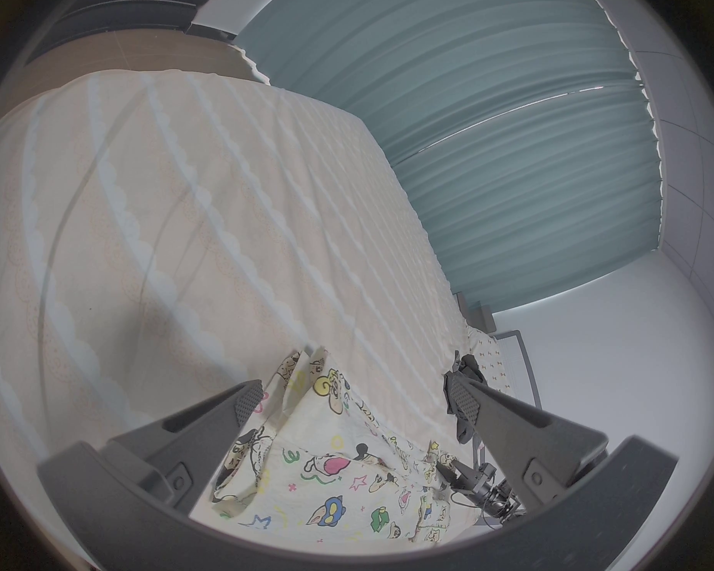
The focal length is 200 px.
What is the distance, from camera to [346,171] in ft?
1.539

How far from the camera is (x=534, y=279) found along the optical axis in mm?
1454

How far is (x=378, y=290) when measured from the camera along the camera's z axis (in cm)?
39.8

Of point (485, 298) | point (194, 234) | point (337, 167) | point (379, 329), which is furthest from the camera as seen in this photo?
point (485, 298)

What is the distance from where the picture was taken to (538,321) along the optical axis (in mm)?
1405

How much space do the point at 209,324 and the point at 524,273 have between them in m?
2.083

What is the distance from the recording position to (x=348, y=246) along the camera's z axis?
356 millimetres

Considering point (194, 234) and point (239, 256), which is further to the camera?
point (239, 256)

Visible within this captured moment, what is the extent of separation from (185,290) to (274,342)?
0.304 ft

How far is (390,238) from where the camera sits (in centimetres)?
57.5

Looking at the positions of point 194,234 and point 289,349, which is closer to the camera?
point 194,234

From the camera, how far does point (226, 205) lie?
176 mm

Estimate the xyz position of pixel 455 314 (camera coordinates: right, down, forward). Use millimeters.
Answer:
(635, 189, 1206)

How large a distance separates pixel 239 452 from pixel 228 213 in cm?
21.6

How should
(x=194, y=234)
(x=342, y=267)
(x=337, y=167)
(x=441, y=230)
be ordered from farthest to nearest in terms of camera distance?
(x=441, y=230)
(x=337, y=167)
(x=342, y=267)
(x=194, y=234)

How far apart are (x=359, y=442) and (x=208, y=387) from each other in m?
0.139

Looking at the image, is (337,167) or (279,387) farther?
(337,167)

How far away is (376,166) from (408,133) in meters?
0.646

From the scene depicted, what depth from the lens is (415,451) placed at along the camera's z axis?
321 millimetres

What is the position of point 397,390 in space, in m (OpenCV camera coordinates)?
(0.075, 0.195, 0.340)

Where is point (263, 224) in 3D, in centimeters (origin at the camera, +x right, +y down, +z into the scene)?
(-10.8, -7.0, 21.2)

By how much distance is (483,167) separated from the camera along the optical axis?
3.506 ft

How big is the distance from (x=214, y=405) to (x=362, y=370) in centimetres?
24.4
